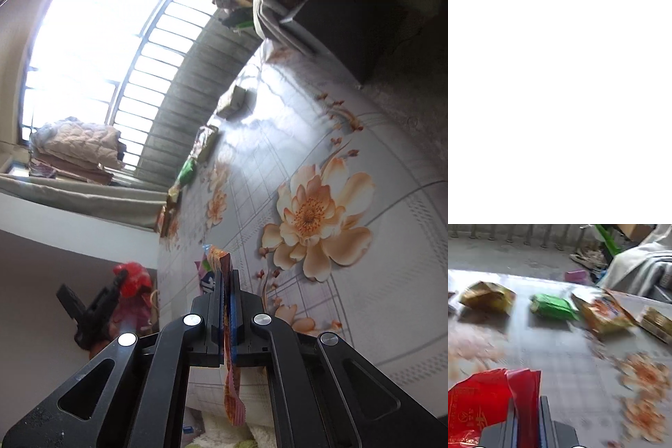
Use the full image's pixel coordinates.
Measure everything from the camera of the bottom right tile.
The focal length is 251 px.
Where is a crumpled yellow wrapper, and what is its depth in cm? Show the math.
Pixel: (488, 297)
Edges: (463, 291), (513, 305)
Size in the image = sqrt((513 - 463)^2 + (305 - 291)^2) = 52 px
Real size ≈ 8.7 cm
Depth = focal length * real size / size in the image = 251 * 8.7 / 52 = 42.0 cm
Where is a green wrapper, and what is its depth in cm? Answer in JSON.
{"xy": [553, 307], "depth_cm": 42.3}
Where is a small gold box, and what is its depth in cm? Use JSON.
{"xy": [658, 323], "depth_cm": 44.9}
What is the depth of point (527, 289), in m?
0.491
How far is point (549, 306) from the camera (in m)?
0.423
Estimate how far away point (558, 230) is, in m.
2.018
